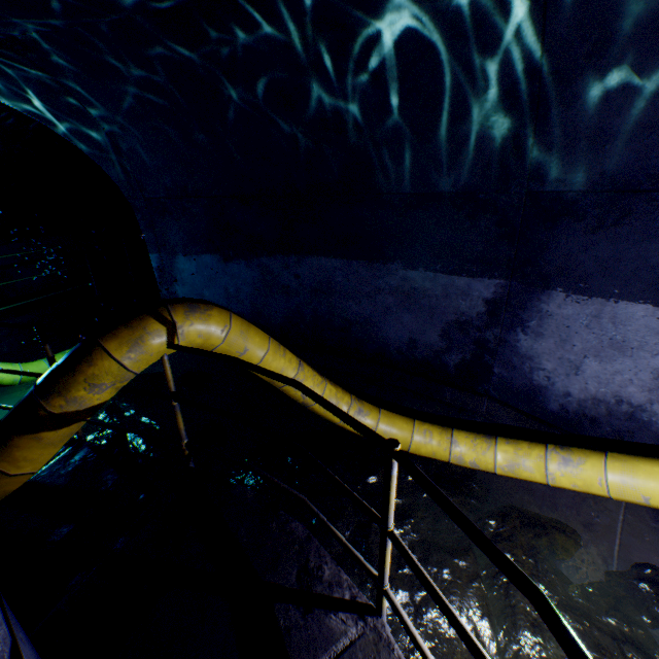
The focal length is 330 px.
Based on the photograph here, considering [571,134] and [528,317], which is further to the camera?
[528,317]

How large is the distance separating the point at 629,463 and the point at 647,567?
2.77 ft

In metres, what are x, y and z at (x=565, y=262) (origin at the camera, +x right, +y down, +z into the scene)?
(2.37, -0.68, 3.30)

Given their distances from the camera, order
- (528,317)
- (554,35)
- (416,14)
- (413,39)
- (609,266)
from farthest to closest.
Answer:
(528,317), (609,266), (413,39), (416,14), (554,35)

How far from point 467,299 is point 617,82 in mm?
2276

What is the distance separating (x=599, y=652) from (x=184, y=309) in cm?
389

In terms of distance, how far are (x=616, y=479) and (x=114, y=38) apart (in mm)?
6421

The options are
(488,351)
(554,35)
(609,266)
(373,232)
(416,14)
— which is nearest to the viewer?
(554,35)

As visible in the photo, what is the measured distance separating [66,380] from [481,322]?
4.18 m

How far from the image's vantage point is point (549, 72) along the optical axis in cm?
262

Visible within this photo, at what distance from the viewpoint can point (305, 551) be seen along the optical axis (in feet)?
7.43

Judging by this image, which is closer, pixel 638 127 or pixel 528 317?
pixel 638 127

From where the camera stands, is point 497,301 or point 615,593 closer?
point 615,593

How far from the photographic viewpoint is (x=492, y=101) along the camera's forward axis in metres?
2.98

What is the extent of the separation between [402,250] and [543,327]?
6.27ft

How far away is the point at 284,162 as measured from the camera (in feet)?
14.9

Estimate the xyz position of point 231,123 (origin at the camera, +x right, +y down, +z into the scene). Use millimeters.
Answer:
(-1278, -2682, 4281)

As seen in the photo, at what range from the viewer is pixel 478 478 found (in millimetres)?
3809

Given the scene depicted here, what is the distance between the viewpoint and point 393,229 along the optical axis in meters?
4.40

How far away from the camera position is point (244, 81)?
3740 millimetres

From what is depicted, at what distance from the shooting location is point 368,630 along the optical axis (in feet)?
6.07

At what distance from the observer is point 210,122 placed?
4.33 meters

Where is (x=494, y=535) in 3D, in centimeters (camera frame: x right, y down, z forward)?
(157, 196, 313)
